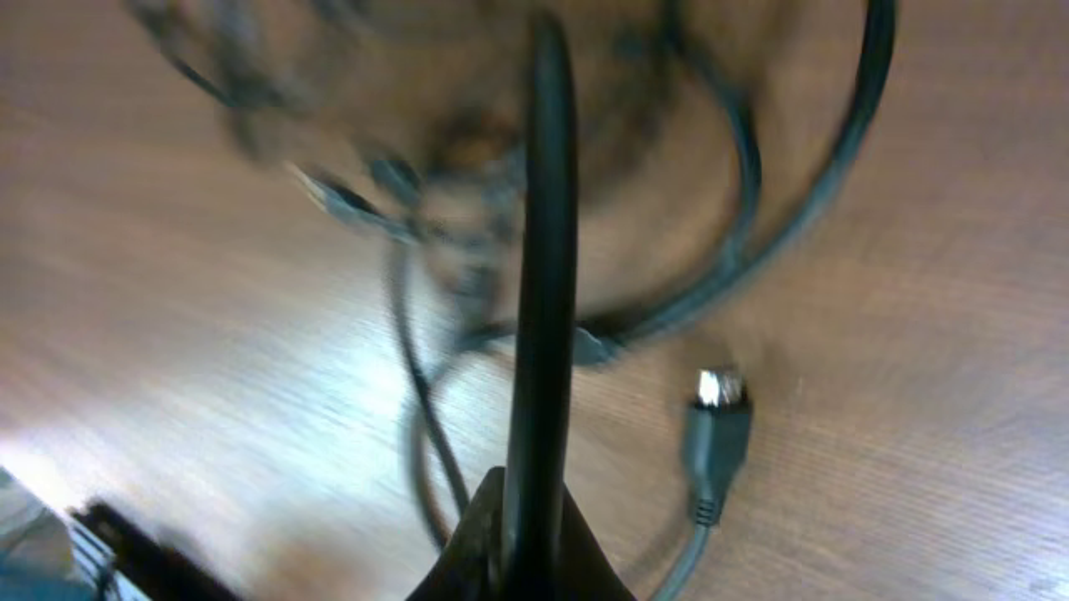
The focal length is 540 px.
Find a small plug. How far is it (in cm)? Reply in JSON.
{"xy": [722, 409], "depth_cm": 16.8}
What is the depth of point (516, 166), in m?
0.199
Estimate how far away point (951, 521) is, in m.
0.146
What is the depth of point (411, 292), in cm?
23.7
